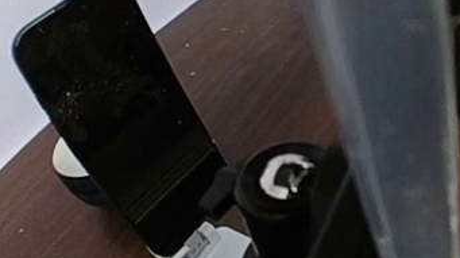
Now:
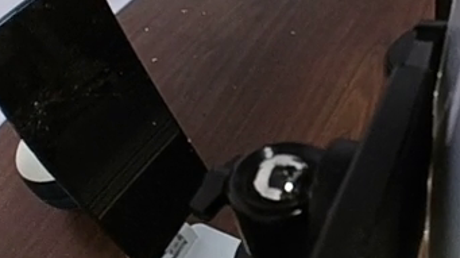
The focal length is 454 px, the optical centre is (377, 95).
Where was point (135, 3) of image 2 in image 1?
[177, 21]
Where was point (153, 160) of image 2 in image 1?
[175, 154]
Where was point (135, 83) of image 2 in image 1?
[162, 81]
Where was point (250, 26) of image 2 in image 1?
[286, 44]
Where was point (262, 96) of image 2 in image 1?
[293, 109]
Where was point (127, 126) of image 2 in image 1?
[152, 120]
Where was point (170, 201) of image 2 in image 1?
[190, 195]
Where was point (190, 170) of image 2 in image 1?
[212, 168]
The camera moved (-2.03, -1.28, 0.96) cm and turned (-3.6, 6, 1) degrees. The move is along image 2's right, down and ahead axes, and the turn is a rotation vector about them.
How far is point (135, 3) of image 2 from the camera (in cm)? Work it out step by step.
Same point in image 1: (177, 21)
Lens distortion: too large to triangulate
Depth ≈ 62.5 cm
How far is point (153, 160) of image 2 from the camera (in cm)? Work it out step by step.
Same point in image 1: (175, 154)
Lens distortion: too large to triangulate
Depth ≈ 21.7 cm
